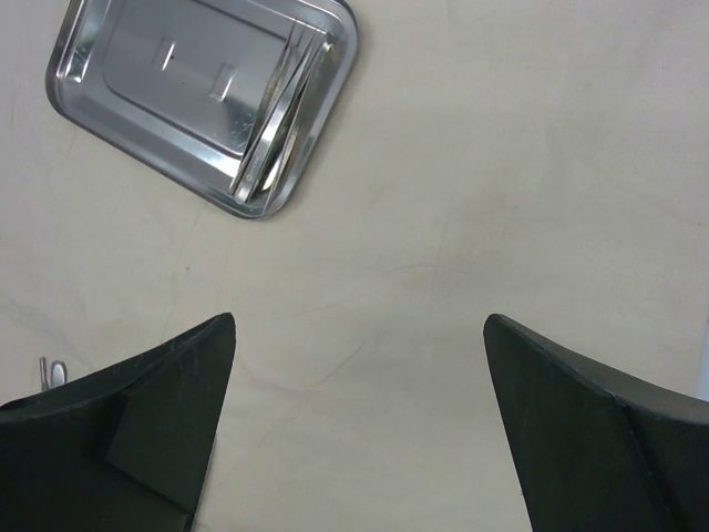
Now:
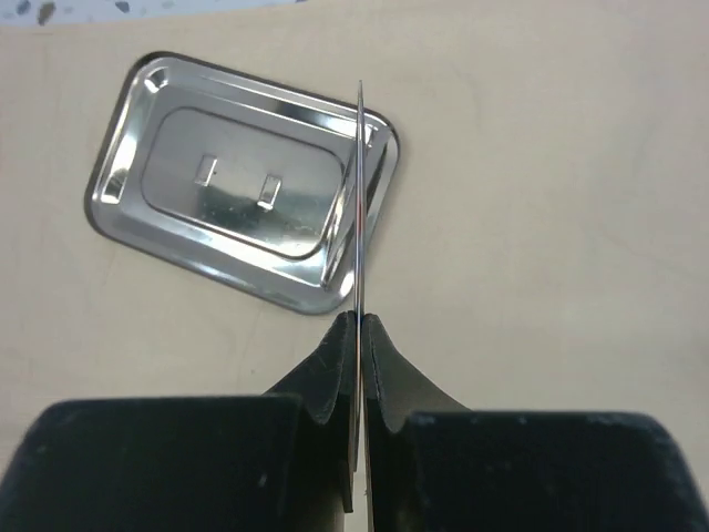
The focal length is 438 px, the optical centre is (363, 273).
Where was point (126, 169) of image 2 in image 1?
[90, 45]
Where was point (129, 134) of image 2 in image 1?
[94, 7]
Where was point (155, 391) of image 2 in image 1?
[100, 278]
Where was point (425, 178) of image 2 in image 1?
[384, 78]
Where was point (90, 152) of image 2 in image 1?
[58, 27]
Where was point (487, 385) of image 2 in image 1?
[417, 316]
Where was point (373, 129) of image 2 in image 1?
[335, 16]
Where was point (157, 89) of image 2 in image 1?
out of view
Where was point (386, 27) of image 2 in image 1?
out of view
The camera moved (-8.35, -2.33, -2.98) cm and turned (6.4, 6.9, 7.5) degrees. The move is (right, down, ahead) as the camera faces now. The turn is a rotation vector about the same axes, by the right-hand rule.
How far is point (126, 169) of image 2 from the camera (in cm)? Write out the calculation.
Same point in image 1: (90, 45)
Lens distortion: small
With the camera's turn undone = (90, 45) rotated by (-6.4, -6.9, -7.5) degrees = (0, 128)
Disparity in x = 0 - 126 = -126 px
Pixels from centre = 0 - 363 = -363 px
Depth = (focal length * move right - pixels from centre * move ahead) / disparity = (438 * (-8.35) - (-363) * (-2.98)) / (-126) = (-3657.3 - 1081.74) / (-126) = -4739.04 / (-126) = 37.6 cm
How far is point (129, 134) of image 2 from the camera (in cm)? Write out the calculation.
Same point in image 1: (94, 7)
Lens distortion: small
With the camera's turn undone = (94, 7) rotated by (-6.4, -6.9, -7.5) degrees = (2, 91)
Disparity in x = 2 - 129 = -127 px
Pixels from centre = 2 - 363 = -361 px
Depth = (focal length * move right - pixels from centre * move ahead) / disparity = (438 * (-8.35) - (-361) * (-2.98)) / (-127) = (-3657.3 - 1075.78) / (-127) = -4733.08 / (-127) = 37.3 cm
